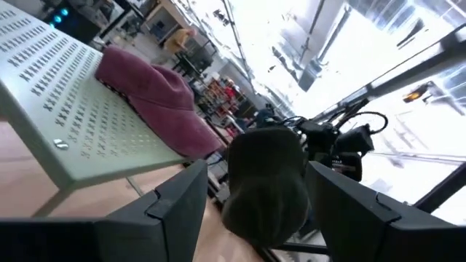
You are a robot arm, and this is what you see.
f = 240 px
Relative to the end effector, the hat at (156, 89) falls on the left.
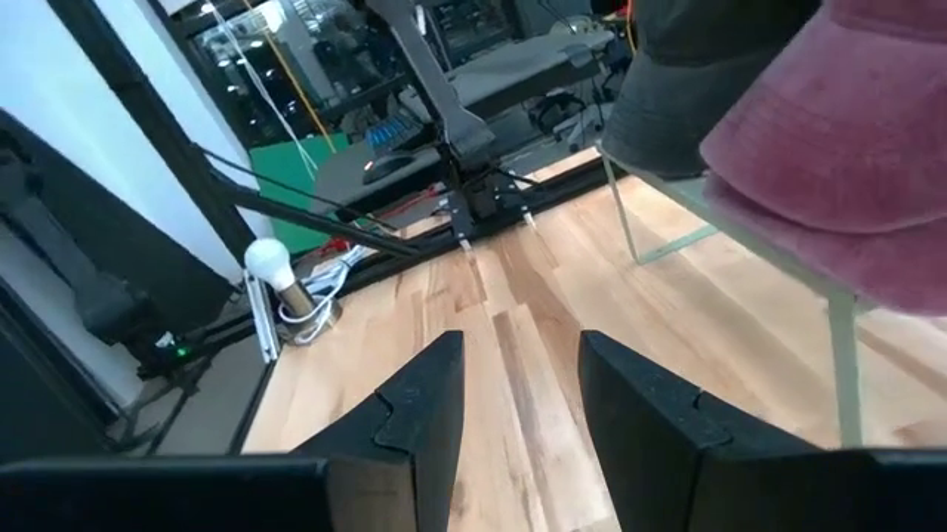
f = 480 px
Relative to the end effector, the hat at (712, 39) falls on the right.
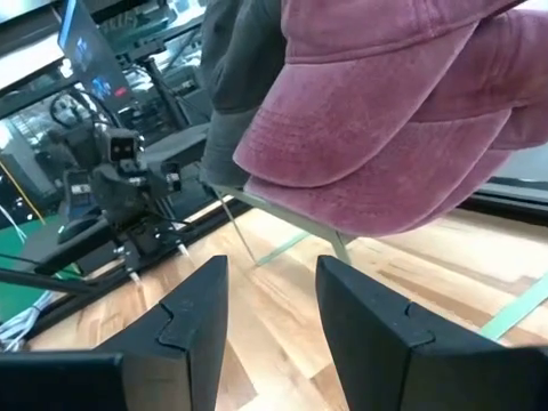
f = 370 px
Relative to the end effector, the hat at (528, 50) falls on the right.
